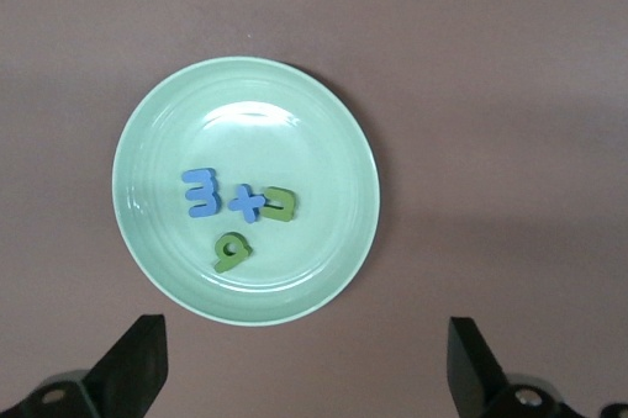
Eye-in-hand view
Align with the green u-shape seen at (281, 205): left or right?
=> Left.
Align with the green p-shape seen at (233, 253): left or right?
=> Left.
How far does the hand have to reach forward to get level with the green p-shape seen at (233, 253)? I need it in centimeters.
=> Around 21.0 cm.
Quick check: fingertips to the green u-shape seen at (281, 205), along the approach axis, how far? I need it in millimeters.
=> Around 205 mm.
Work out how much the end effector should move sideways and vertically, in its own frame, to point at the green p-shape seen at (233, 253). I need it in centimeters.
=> Left 7.1 cm; down 2.7 cm.
